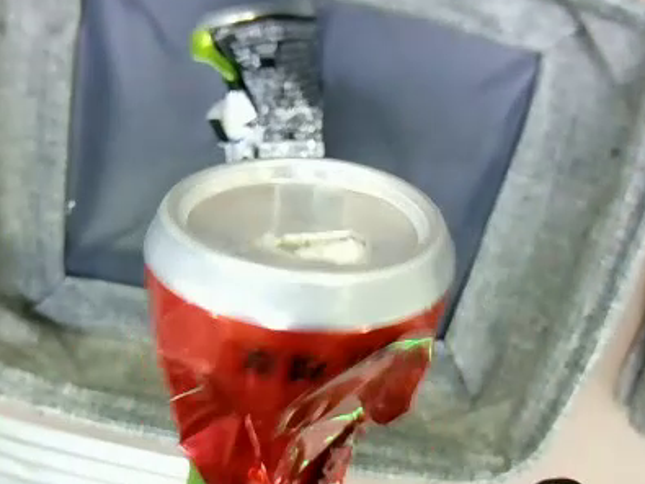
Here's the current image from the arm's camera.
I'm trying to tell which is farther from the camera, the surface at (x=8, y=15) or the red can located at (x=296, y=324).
The surface at (x=8, y=15).
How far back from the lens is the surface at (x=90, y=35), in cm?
Roughly 24 cm.
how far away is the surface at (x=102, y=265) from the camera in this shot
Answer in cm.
Roughly 29 cm.
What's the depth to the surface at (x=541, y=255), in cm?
Roughly 28 cm.
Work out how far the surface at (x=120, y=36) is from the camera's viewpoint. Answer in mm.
Roughly 245 mm.
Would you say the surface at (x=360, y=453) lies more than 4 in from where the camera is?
Yes.
